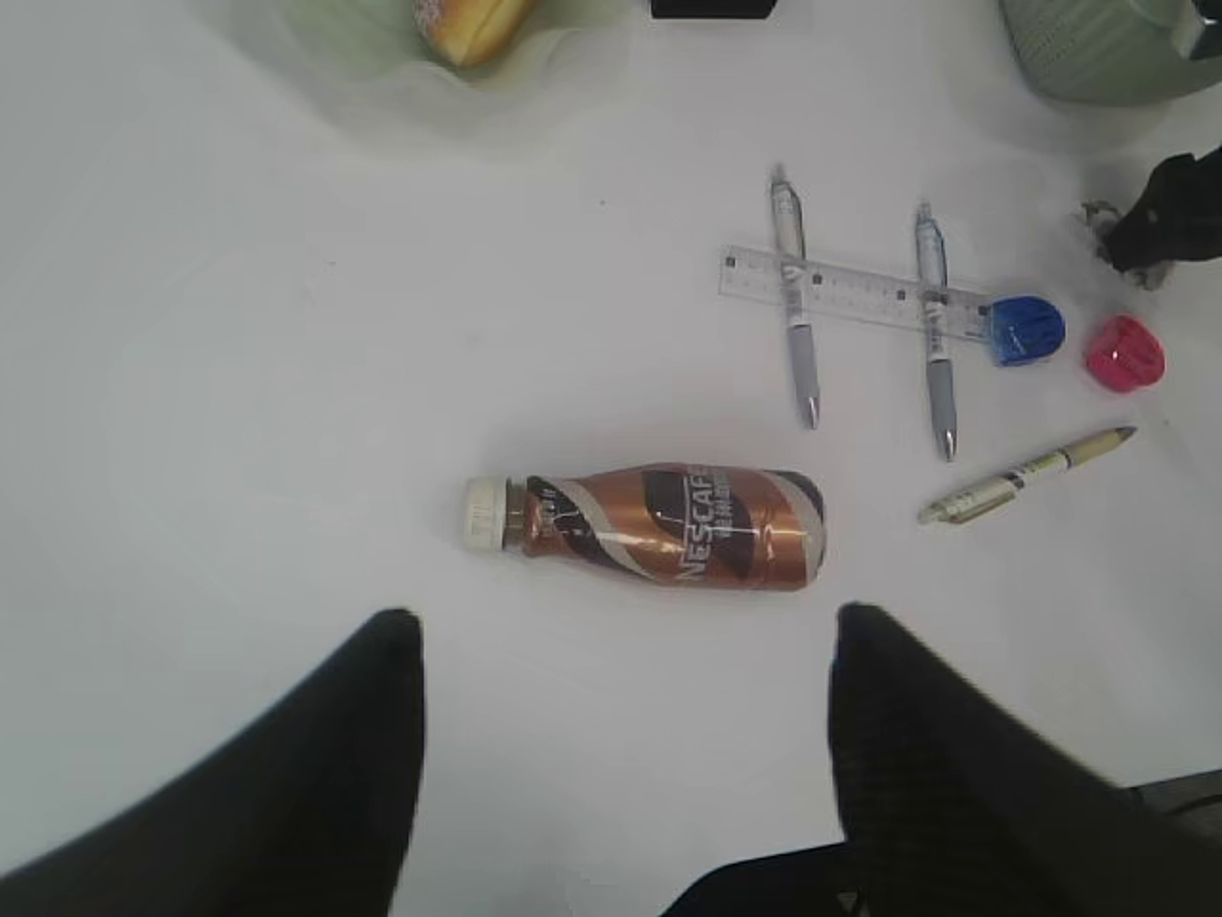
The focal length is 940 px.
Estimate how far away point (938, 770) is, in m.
0.087
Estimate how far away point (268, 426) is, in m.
0.435
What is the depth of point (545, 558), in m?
0.449
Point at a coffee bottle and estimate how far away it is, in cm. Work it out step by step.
Pixel: (659, 526)
Endpoints: (464, 509), (826, 535)
Span in pixels = sqrt((826 - 464)^2 + (535 - 509)^2) = 363 px
Real span: about 16.3 cm
Depth = focal length * real span / span in pixels = 940 * 16.3 / 363 = 42.2 cm
